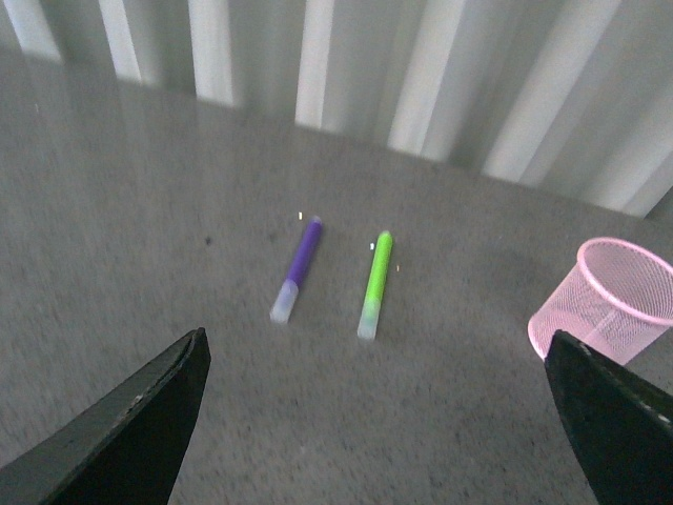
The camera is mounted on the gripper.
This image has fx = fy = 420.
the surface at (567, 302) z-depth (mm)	348
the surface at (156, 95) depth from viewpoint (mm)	637
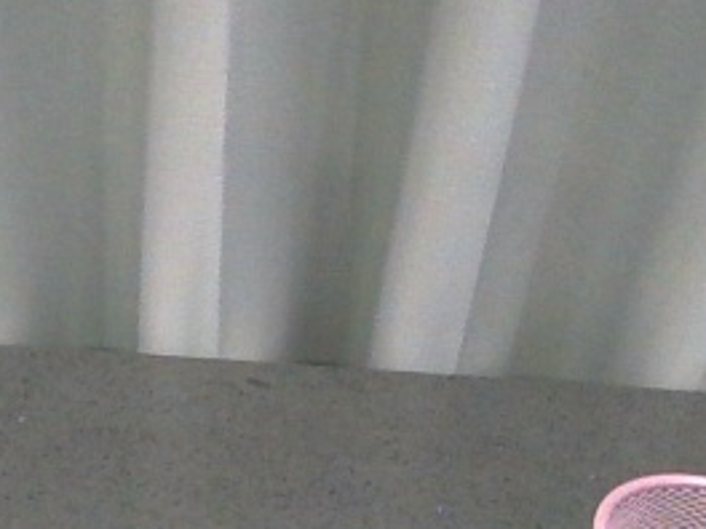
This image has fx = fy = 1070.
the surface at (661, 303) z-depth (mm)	700
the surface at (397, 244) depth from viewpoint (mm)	663
